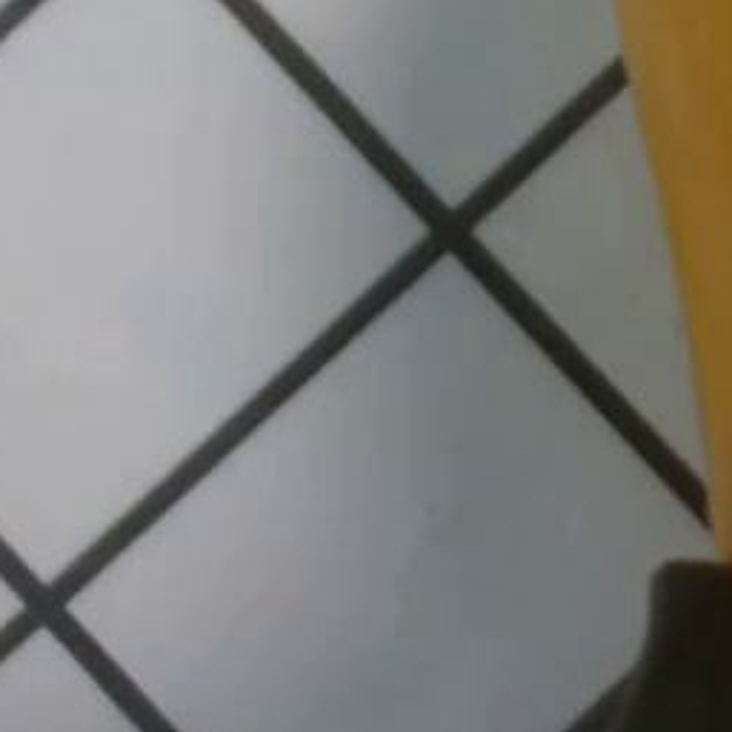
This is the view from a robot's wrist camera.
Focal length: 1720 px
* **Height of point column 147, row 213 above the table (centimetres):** 0
